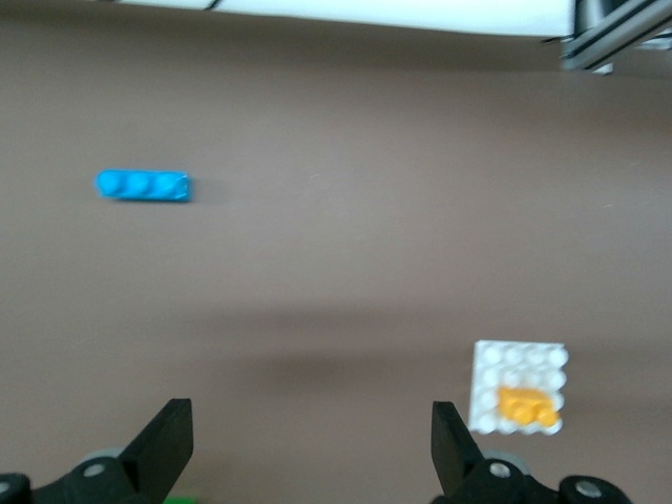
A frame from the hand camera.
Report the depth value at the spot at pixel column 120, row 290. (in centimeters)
Roughly 52.1 centimeters from the viewpoint.

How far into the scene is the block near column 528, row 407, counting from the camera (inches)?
Somewhere near 21.1 inches.

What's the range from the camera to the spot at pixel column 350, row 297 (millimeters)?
About 552 millimeters from the camera.

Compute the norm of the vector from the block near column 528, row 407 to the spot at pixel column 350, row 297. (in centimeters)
Roughly 27.8 centimeters.

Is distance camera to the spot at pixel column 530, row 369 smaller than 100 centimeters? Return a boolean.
True

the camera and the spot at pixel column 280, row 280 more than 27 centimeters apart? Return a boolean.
True

